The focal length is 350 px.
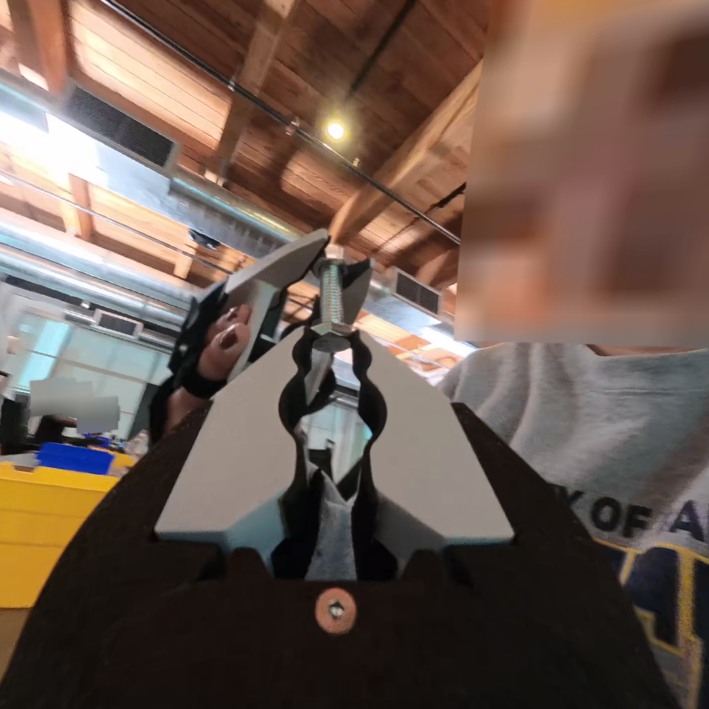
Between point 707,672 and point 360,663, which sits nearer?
point 360,663

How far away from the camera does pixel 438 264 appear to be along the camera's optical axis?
4082 mm

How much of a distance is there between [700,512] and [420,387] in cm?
20.8

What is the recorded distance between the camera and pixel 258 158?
316.8 cm

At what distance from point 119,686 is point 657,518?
0.275 meters

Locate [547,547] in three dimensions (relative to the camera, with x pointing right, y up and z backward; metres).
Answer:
(0.034, -0.034, -0.063)

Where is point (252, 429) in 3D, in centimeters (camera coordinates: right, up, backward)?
(-2.5, -1.9, -8.3)

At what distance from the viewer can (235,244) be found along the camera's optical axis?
116.88 inches

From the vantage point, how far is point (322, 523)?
231 millimetres

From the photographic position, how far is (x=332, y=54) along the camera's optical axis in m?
2.371

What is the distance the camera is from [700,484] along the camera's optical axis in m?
0.206

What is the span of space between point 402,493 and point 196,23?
10.707ft

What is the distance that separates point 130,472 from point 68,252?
5281 millimetres

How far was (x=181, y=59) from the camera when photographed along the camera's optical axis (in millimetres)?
2480

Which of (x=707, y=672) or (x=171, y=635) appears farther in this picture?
(x=707, y=672)

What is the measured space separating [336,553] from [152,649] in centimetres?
21.0

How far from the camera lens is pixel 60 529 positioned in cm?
29.2

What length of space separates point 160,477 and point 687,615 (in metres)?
0.258

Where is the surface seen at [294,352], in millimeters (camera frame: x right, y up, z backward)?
(-21, 0, -115)

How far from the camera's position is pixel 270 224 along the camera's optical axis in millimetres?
2886
